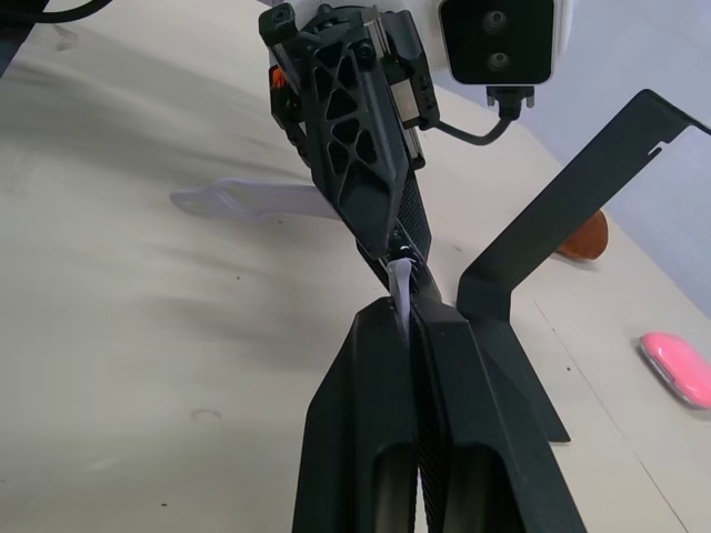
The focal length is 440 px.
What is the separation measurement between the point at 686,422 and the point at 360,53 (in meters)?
0.431

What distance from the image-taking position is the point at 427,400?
0.066 m

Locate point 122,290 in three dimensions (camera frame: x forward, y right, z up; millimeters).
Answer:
(207, -111, -13)

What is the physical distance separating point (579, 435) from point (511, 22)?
26.8 cm

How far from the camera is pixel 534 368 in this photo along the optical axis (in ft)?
1.089

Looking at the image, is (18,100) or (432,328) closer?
(432,328)

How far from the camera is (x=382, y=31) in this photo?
0.154 m

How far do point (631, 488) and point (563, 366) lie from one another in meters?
0.094

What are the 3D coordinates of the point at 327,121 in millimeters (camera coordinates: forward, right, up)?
(134, -9, 43)

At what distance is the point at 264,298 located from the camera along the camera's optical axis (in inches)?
9.74

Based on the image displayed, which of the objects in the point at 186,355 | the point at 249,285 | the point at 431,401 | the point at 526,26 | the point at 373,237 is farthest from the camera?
the point at 249,285

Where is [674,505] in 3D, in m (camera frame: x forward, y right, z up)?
(0.292, 0.216, -0.164)

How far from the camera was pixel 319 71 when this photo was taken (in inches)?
5.54

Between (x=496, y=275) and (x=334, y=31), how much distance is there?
0.250 m

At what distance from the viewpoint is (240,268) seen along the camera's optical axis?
25.5cm

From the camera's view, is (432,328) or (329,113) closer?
(432,328)

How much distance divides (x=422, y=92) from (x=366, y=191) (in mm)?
67

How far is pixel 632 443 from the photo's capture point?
0.320 meters

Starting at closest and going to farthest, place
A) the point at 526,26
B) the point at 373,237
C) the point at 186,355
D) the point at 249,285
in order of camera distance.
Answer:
the point at 373,237 < the point at 526,26 < the point at 186,355 < the point at 249,285

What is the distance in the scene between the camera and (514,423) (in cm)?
6.3

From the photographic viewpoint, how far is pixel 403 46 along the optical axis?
0.157 m

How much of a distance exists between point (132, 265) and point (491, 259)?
0.245m

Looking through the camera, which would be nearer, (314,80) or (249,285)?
(314,80)
